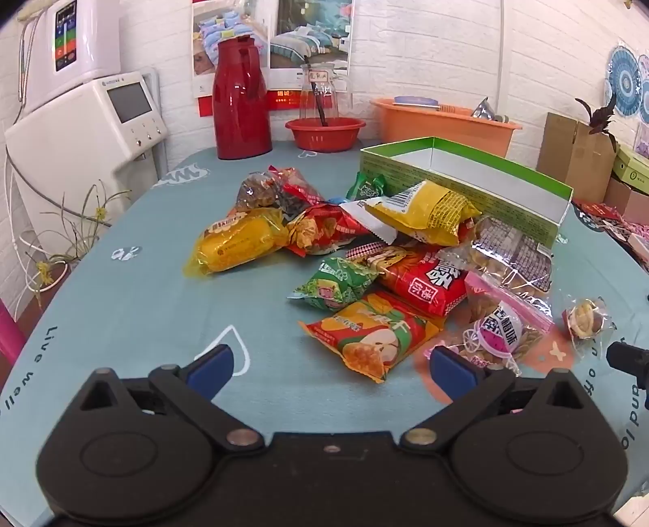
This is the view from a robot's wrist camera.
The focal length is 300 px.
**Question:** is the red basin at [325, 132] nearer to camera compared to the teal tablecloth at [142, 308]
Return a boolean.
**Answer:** False

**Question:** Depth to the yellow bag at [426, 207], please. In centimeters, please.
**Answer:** Maybe 24cm.

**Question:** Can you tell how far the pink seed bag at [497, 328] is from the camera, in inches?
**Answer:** 7in.

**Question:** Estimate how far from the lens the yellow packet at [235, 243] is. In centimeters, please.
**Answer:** I'd estimate 27cm.

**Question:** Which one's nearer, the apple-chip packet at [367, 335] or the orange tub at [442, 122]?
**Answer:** The apple-chip packet is nearer the lens.

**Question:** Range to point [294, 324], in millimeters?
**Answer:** That's 237mm.

